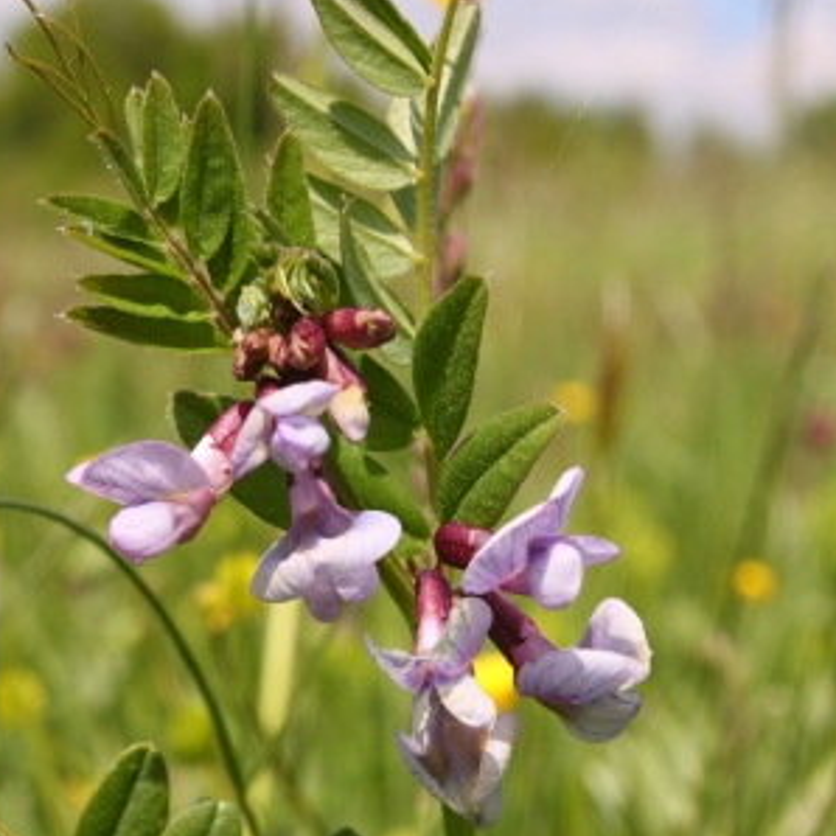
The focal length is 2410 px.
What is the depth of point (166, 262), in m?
0.218
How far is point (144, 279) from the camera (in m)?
0.216
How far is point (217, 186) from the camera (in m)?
0.214
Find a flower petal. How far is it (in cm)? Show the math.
Location: (141, 472)
Opposite edges: (68, 475), (203, 472)
Apparent span = √((203 − 68)² + (475 − 472)²) = 135 px
Real span ≈ 1.1 cm
Depth = focal length × real span ÷ apparent span = 2410 × 1.1 ÷ 135 = 19.6 cm
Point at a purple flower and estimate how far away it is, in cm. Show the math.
Location: (169, 483)
Opposite edges: (110, 520), (256, 436)
Apparent span = √((256 − 110)² + (520 − 436)²) = 168 px
Real span ≈ 1.4 cm
Depth = focal length × real span ÷ apparent span = 2410 × 1.4 ÷ 168 = 20.1 cm
